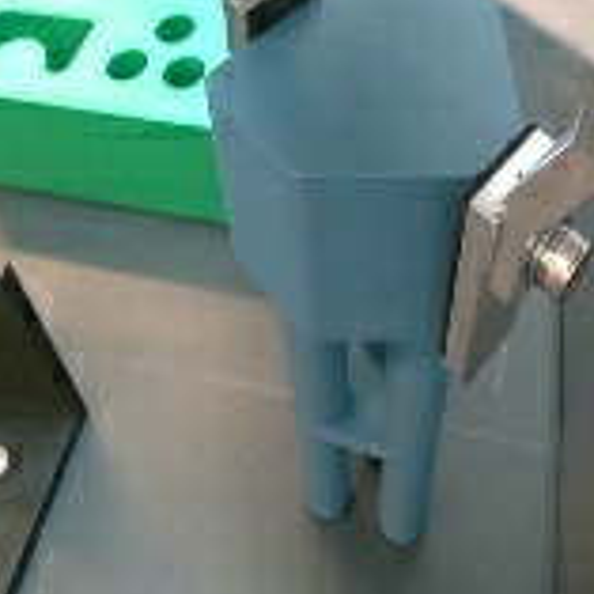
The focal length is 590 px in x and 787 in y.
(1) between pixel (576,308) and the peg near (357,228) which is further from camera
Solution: pixel (576,308)
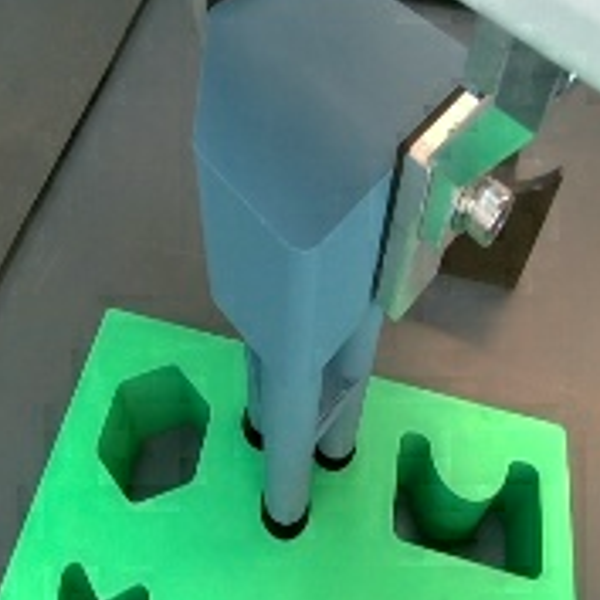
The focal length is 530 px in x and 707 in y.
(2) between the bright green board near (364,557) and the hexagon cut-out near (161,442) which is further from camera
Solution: hexagon cut-out
